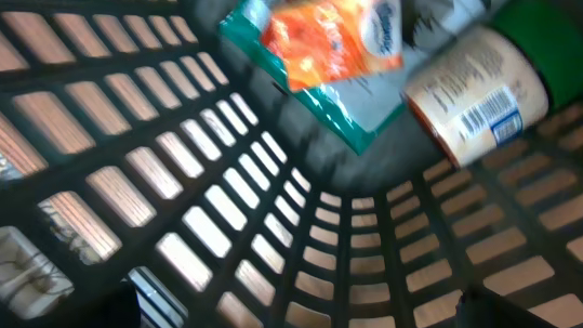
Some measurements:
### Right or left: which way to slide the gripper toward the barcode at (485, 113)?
right

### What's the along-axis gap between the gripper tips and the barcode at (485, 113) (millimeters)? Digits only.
117

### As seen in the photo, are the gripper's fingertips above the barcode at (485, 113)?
no

